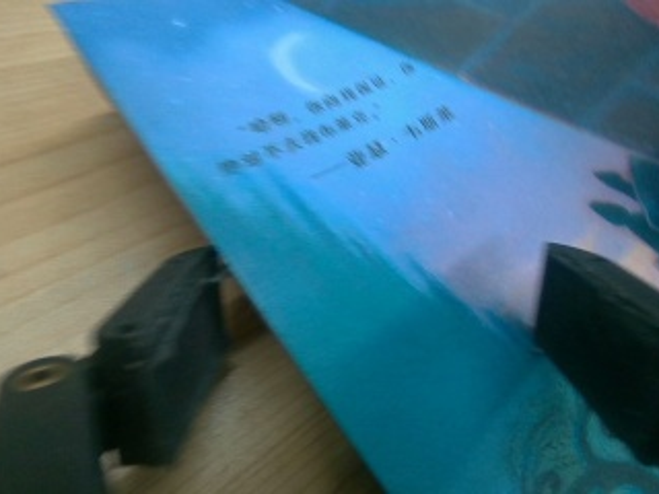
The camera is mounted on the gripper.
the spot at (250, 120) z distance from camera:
0.10 meters
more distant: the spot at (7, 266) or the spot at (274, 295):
The spot at (7, 266)
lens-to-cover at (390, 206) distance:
0.11 meters
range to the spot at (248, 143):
0.10 meters
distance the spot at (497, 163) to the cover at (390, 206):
0.05 meters
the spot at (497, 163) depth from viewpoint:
0.14 meters
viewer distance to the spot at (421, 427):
0.09 meters
